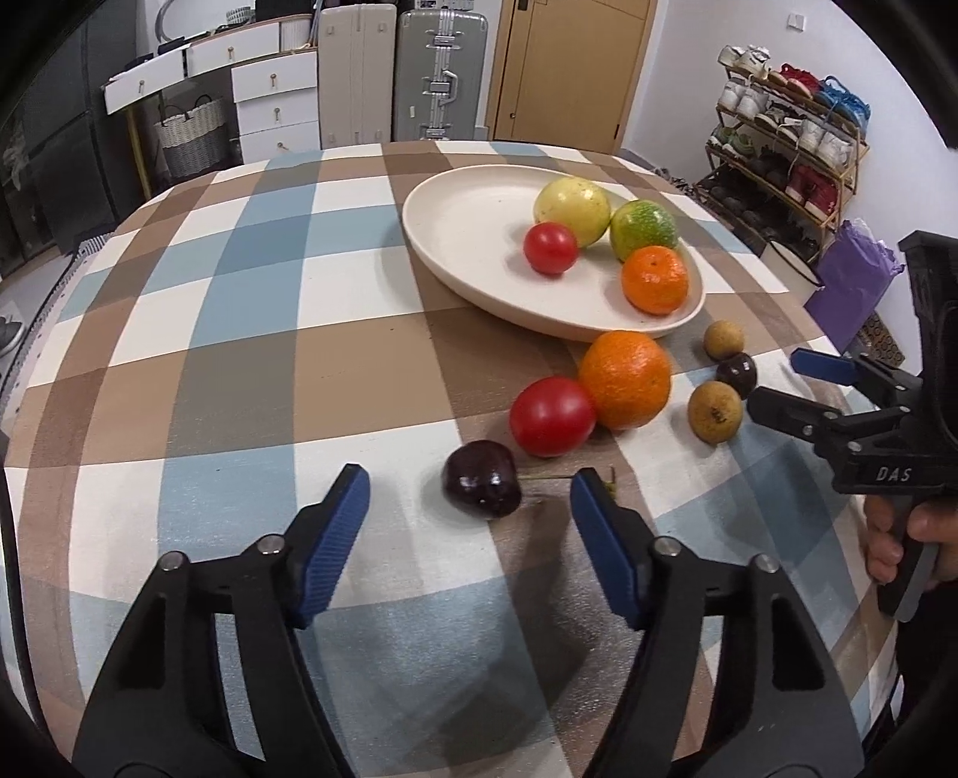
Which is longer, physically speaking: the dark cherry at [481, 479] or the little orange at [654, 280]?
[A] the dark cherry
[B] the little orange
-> B
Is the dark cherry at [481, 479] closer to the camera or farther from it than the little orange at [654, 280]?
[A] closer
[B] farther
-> A
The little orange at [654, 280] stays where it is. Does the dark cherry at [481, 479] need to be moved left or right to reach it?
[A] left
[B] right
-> B
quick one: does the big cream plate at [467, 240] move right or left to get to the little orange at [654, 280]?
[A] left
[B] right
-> B
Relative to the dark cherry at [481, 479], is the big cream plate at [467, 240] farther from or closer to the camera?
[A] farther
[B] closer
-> A
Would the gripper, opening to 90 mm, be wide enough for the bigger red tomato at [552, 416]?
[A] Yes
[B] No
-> A
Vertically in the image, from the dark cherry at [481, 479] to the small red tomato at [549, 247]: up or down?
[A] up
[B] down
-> A
